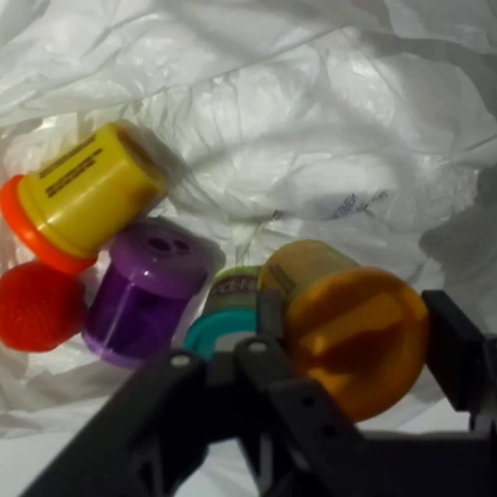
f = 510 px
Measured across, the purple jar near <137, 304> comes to 4.2 cm.
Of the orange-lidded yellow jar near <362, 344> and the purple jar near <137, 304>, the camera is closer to the orange-lidded yellow jar.
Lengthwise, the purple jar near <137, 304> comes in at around 7.1 cm.
